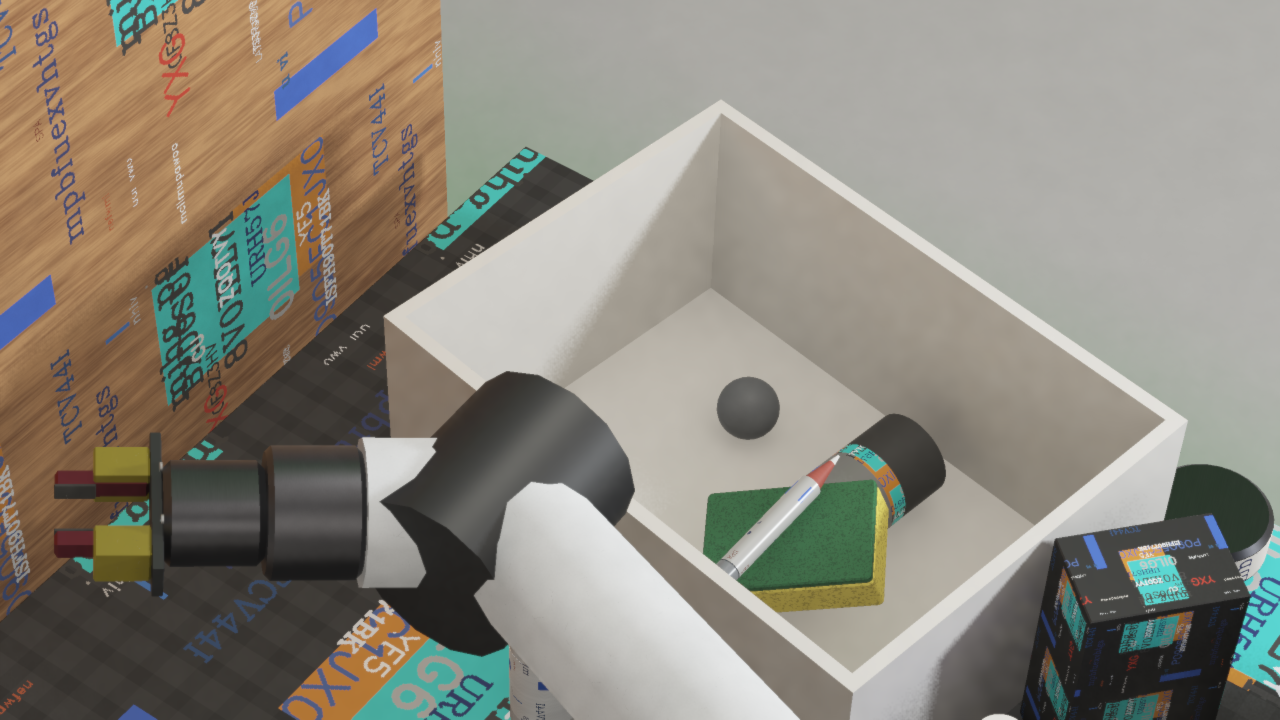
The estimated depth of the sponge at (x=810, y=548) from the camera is 1.75 m.
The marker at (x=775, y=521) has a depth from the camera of 1.74 m.
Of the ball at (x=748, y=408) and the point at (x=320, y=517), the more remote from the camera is the ball at (x=748, y=408).
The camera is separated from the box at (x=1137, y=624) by 1.64 m.
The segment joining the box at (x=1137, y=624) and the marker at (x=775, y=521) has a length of 0.23 m.
